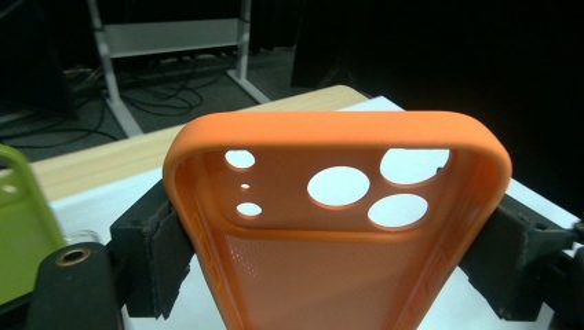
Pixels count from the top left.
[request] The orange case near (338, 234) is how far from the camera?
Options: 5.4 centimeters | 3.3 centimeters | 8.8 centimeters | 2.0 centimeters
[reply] 8.8 centimeters
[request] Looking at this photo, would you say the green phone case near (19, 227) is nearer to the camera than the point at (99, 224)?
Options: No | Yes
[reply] Yes
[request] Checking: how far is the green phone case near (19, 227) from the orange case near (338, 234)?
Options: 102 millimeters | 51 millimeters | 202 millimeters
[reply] 202 millimeters
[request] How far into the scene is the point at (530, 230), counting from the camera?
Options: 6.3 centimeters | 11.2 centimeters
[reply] 6.3 centimeters
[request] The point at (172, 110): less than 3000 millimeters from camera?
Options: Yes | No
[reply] Yes
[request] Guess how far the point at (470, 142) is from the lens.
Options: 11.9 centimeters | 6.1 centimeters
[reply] 6.1 centimeters
